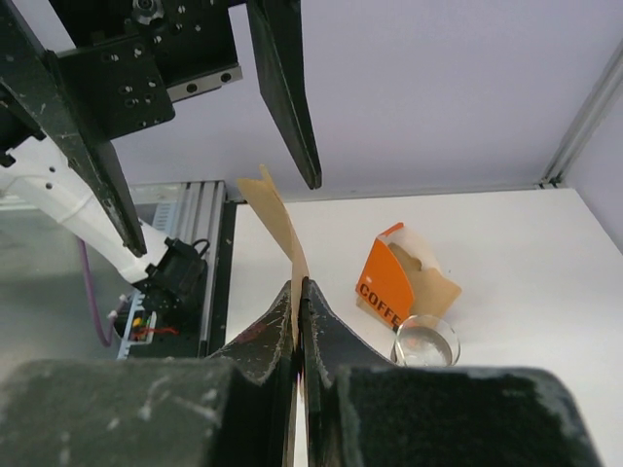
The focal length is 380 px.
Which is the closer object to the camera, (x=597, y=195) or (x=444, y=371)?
(x=444, y=371)

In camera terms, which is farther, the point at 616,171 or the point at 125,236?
the point at 616,171

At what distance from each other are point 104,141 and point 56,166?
29.6cm

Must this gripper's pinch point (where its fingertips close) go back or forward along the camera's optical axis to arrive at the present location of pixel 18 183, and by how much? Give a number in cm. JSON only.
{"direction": "forward", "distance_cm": 24.8}

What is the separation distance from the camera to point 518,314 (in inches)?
23.93

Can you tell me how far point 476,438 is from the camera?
3.0 centimetres

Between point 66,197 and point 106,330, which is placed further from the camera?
point 106,330

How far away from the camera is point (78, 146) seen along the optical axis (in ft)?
0.49

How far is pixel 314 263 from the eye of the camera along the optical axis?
2.216 feet

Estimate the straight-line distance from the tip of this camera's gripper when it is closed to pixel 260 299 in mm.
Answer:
494

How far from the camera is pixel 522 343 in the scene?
0.57 metres

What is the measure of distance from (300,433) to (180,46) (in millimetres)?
186

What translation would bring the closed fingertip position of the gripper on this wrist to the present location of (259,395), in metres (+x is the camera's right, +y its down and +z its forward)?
(-0.002, -0.003, -0.107)

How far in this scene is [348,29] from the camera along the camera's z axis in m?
0.60

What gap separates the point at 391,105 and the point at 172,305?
1.677 ft

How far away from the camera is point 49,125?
0.475 ft

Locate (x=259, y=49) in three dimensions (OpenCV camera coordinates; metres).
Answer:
(-0.025, -0.090, 0.181)

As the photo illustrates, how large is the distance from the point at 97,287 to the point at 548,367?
0.72 meters

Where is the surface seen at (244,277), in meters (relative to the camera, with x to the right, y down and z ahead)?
(-0.114, 0.071, 0.657)

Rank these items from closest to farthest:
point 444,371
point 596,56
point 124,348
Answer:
point 444,371, point 124,348, point 596,56

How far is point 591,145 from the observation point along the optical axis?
0.75m

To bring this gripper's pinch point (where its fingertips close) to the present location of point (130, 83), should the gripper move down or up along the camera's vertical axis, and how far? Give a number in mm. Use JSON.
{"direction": "up", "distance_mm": 95}

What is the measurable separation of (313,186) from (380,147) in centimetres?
62.5

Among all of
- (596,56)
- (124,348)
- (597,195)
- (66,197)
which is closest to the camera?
(66,197)

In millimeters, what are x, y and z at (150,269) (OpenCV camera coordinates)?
(-203, 41, 480)

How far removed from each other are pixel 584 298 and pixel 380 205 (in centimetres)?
38.2

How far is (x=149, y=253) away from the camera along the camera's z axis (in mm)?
484
